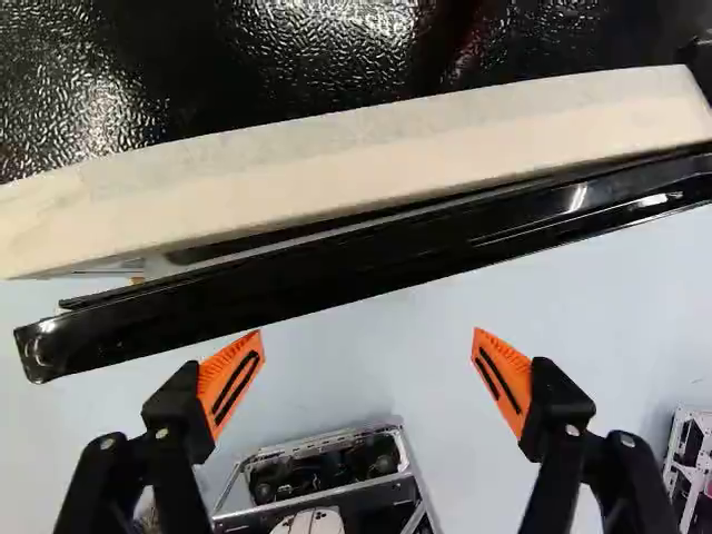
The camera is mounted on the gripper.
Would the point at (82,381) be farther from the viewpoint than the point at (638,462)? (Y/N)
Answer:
Y.
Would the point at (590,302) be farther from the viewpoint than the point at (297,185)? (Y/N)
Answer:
Y.
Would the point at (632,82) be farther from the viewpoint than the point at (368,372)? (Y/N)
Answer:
N.
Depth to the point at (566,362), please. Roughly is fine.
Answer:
103 centimetres.
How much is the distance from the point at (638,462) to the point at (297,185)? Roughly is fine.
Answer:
18 centimetres.
